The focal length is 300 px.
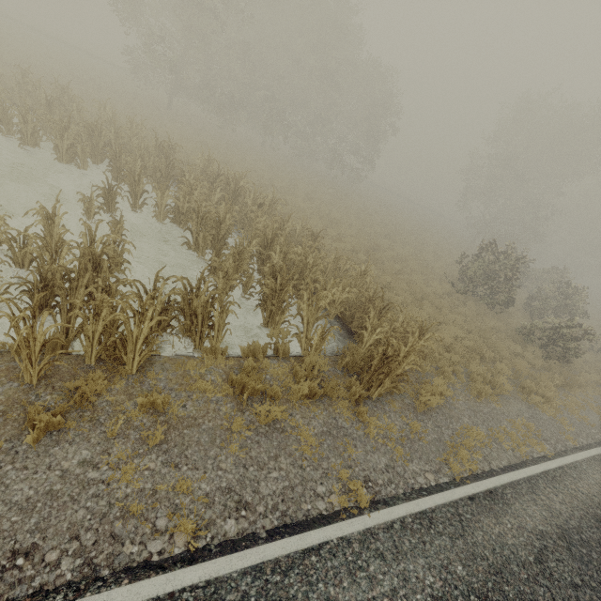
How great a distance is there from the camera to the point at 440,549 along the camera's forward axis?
4688 millimetres

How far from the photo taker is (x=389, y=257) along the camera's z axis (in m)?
17.7

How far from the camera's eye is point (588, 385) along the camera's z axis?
1431 centimetres

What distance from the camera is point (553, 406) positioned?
10781 millimetres

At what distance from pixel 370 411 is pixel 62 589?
5537 mm

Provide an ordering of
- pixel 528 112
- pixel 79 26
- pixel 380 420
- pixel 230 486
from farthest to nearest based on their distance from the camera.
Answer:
pixel 79 26, pixel 528 112, pixel 380 420, pixel 230 486

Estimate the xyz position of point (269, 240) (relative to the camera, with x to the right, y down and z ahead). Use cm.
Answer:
(-104, -198, 995)

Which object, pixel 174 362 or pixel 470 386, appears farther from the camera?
pixel 470 386

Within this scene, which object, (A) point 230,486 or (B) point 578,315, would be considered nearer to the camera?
(A) point 230,486

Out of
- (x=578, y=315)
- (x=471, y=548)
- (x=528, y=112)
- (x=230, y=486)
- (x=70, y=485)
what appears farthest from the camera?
(x=528, y=112)

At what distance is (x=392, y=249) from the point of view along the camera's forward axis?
19.3m

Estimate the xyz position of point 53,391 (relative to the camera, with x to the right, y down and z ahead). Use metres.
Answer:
(-3.65, 1.34, 4.45)

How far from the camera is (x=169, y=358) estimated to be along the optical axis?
5.95 metres

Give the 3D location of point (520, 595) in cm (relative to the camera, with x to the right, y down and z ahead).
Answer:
(335, 450, 457)

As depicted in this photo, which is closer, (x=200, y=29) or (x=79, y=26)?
(x=200, y=29)

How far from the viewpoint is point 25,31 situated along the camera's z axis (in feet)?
102

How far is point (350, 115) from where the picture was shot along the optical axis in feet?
110

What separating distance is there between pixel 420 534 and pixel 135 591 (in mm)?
4033

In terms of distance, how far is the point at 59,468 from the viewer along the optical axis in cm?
375

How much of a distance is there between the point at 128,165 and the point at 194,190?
2.65m
